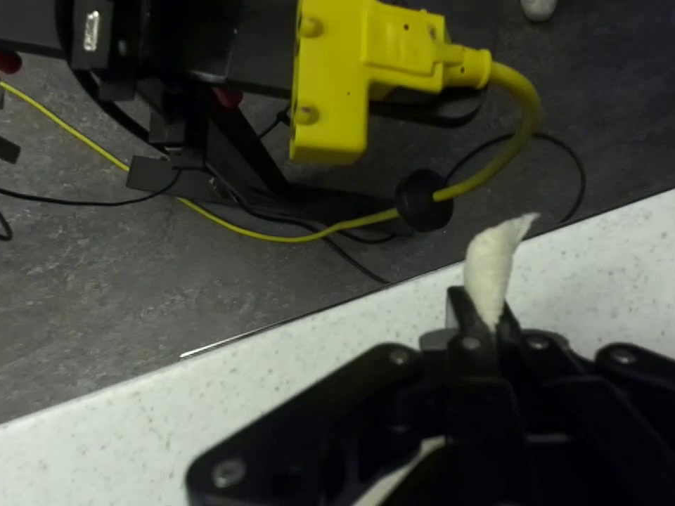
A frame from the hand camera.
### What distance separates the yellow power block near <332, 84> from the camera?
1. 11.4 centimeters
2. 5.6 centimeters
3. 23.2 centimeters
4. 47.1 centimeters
3. 23.2 centimeters

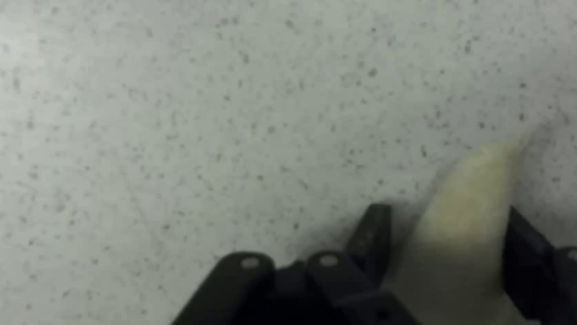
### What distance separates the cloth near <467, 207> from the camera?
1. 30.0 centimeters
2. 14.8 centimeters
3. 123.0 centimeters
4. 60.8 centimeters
2. 14.8 centimeters

